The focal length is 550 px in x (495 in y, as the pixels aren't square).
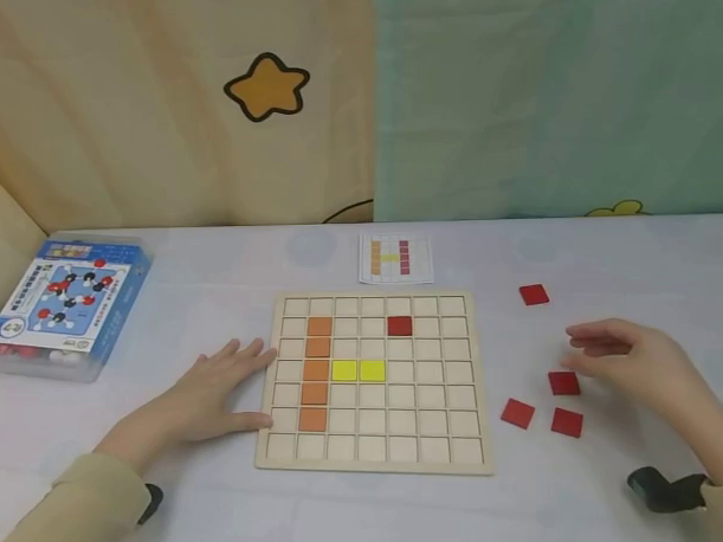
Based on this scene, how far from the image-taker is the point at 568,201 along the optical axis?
690 millimetres

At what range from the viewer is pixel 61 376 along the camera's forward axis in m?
0.567

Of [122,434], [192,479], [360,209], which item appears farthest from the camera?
[360,209]

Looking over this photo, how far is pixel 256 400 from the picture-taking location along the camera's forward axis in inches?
21.82

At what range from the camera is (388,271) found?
0.660 metres

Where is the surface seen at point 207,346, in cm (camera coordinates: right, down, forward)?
(-17.1, 9.3, 59.6)

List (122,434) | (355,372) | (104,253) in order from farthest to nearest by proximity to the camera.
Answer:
(104,253) → (355,372) → (122,434)

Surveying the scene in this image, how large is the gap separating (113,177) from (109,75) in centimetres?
16.0

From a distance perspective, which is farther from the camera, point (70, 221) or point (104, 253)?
point (70, 221)

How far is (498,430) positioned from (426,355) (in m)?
0.108

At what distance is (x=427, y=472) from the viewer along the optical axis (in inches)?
20.09

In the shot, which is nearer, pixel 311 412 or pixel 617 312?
pixel 311 412

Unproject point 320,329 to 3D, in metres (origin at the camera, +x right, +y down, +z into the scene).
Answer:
(-0.045, 0.073, 0.608)

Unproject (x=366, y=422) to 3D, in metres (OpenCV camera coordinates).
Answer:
(0.004, 0.167, 0.543)

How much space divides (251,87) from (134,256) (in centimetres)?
26.2

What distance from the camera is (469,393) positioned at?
0.557m

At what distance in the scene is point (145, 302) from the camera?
639 mm

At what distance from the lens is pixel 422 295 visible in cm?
63.3

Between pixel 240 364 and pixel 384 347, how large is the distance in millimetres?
155

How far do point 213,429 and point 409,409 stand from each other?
193mm

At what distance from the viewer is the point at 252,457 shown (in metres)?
0.519

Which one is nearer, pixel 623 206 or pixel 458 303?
pixel 458 303

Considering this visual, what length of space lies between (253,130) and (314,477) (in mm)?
403
